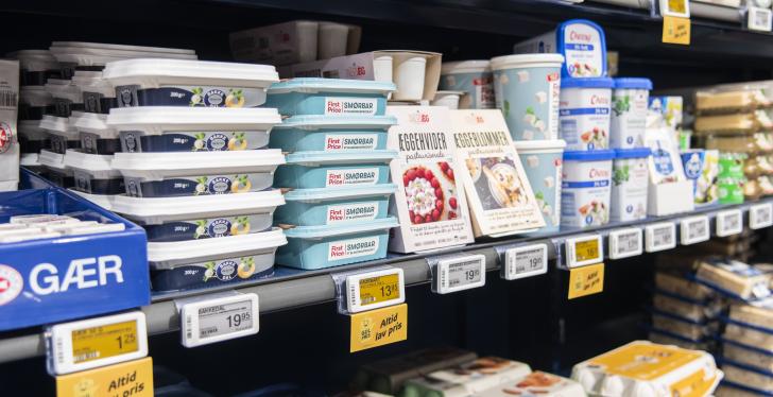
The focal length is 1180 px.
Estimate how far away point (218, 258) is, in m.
0.999
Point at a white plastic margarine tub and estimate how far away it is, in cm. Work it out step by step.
Location: (189, 82)
Edge pixels: (104, 78), (278, 80)
Apparent size = √((278 − 104)² + (80 − 78)²) = 174 px
True size ≈ 14.4 cm
Distance from the camera = focal length × true size ÷ apparent size = 1180 × 14.4 ÷ 174 = 97.7 cm
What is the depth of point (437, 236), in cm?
116.1
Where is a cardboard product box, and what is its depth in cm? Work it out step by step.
Location: (371, 69)
Edge pixels: (277, 69), (439, 69)
Apparent size = 439 − 277 = 162 px
True size ≈ 15.8 cm
Distance from the camera = focal length × true size ÷ apparent size = 1180 × 15.8 ÷ 162 = 115.1 cm
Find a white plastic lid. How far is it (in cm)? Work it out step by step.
Location: (189, 73)
Edge pixels: (102, 71), (278, 75)
Apparent size = √((278 − 102)² + (75 − 71)²) = 176 px
True size ≈ 14.4 cm
Distance from the camera = focal length × true size ÷ apparent size = 1180 × 14.4 ÷ 176 = 96.5 cm
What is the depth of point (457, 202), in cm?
118.4
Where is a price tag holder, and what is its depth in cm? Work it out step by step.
Location: (96, 342)
Edge pixels: (47, 354), (147, 331)
Apparent size = √((147 − 47)² + (354 − 331)²) = 103 px
True size ≈ 7.7 cm
Distance from the camera = focal length × true size ÷ apparent size = 1180 × 7.7 ÷ 103 = 88.2 cm
